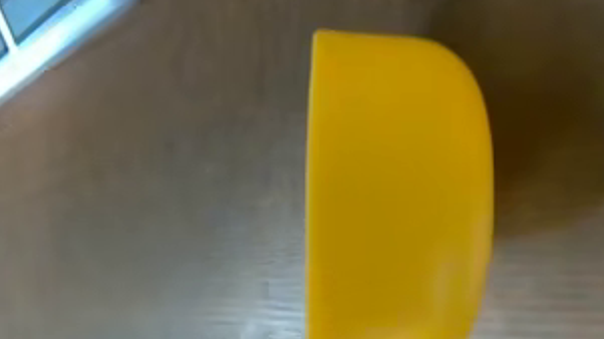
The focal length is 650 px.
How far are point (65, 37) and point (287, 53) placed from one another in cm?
9.4

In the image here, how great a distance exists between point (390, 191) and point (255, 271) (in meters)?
0.112

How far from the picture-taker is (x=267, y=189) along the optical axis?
19.1 centimetres

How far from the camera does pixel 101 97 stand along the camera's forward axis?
0.244 meters

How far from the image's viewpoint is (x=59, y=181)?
285 millimetres

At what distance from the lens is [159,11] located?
0.208 m

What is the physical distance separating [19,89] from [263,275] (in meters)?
0.149

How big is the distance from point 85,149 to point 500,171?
17.9 centimetres

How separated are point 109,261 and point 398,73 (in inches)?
7.73

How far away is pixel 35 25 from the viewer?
23.3 cm

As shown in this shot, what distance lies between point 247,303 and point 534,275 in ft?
0.337

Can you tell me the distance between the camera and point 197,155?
0.691 ft

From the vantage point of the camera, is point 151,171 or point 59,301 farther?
point 59,301

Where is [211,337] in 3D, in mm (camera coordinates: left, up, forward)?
(32, -61, 230)

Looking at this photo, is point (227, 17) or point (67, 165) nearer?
point (227, 17)

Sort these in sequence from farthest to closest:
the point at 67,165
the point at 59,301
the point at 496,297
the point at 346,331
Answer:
the point at 59,301 → the point at 67,165 → the point at 496,297 → the point at 346,331

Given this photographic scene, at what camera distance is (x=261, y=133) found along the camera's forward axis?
188 millimetres

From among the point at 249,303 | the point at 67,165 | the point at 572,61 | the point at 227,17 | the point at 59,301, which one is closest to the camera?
the point at 572,61

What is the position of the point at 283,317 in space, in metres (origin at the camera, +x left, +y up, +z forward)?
(0.006, -0.046, 0.199)

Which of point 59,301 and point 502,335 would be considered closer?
point 502,335

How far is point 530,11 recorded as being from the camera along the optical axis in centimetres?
12.6

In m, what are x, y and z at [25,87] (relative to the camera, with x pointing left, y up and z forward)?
(0.117, 0.034, 0.286)

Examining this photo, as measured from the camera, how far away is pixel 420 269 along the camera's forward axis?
3.90 inches
